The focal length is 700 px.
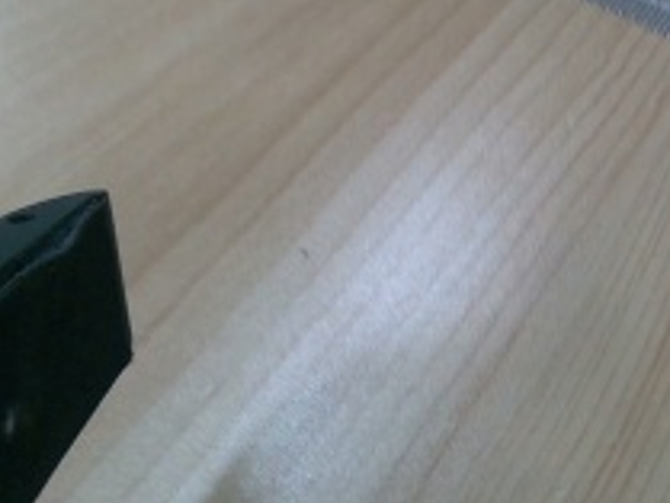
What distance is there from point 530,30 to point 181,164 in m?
0.104

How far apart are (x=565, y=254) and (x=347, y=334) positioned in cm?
5.3

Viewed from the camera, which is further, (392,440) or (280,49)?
(280,49)

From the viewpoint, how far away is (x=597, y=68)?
0.604 ft

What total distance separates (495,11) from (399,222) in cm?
8.1

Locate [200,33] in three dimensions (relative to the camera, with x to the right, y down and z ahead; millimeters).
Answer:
(-37, -61, 197)

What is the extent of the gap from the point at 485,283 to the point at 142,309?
73mm

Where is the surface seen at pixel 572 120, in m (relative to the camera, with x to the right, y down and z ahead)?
(0.062, -0.034, 0.175)

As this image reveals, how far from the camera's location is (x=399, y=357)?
0.144 m

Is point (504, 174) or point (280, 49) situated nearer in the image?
point (504, 174)

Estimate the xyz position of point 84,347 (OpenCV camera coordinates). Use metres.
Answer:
(-0.027, 0.010, 0.080)

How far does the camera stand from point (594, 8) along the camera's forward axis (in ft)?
0.649

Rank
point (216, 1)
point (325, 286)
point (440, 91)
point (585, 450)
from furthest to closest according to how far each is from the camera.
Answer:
point (216, 1) > point (440, 91) > point (325, 286) > point (585, 450)

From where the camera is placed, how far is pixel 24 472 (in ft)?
0.235

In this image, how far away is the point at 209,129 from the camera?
0.584 ft

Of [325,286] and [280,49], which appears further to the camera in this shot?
[280,49]

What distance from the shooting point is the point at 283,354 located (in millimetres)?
146

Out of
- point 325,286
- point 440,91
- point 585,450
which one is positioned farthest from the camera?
point 440,91

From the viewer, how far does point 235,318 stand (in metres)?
0.150

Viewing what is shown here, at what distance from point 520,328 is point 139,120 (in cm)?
10.7

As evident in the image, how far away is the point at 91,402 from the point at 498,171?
0.375ft

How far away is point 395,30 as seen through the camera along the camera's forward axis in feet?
0.639

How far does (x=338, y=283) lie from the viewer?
0.503 ft
